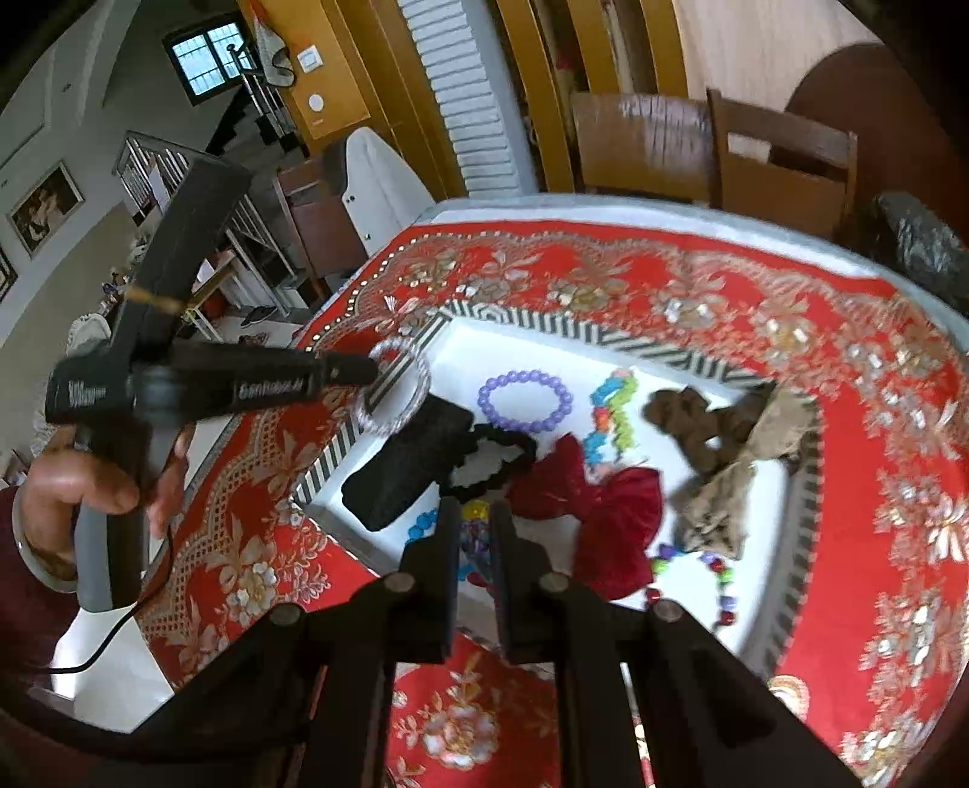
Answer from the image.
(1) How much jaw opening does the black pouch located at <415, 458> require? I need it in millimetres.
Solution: 44mm
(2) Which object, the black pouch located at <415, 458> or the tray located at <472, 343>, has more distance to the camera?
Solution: the tray
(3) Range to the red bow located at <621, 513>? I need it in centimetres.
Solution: 19.3cm
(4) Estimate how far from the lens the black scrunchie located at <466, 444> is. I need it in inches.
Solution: 10.5in
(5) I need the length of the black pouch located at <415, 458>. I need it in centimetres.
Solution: 11.0cm
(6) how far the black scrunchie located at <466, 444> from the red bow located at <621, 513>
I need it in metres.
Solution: 0.121m
